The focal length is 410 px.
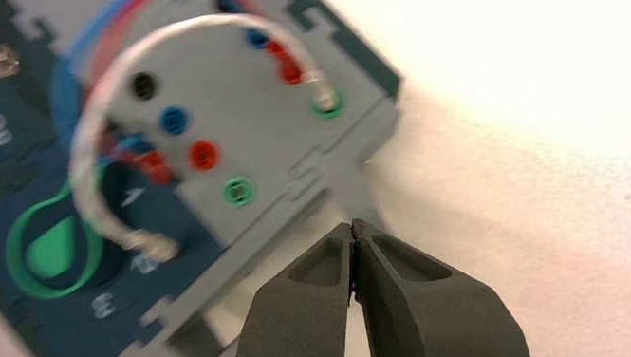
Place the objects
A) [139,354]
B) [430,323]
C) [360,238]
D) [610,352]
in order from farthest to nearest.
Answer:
[610,352], [139,354], [360,238], [430,323]

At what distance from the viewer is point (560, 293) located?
0.796 ft

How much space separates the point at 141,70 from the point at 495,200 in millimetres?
214

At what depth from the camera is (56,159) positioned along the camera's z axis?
0.20 metres

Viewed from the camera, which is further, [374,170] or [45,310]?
[374,170]

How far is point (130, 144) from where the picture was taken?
0.19 m

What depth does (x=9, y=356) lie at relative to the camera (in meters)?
0.30

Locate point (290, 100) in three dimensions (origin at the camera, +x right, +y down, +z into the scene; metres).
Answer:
(-0.011, -0.035, 0.180)

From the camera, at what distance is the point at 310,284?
88mm

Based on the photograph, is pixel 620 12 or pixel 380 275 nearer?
pixel 380 275

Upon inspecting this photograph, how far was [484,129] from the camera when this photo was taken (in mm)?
251

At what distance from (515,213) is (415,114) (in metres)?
0.09

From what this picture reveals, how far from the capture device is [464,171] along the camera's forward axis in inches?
9.94

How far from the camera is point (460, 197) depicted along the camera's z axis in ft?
0.83

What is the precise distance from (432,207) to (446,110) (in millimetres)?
63

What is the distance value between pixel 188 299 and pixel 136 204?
0.05m

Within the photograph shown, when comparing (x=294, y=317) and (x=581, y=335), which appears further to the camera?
(x=581, y=335)

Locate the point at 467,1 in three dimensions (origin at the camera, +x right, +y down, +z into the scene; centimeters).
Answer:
(9.9, -11.6, 25.4)

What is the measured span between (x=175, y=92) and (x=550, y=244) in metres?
0.23

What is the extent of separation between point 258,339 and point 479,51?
24.1 centimetres

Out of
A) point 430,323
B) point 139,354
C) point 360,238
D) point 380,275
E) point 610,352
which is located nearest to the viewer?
point 430,323

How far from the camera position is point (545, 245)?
24.4cm

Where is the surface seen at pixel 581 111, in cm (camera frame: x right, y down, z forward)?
(16.6, -4.2, 24.3)
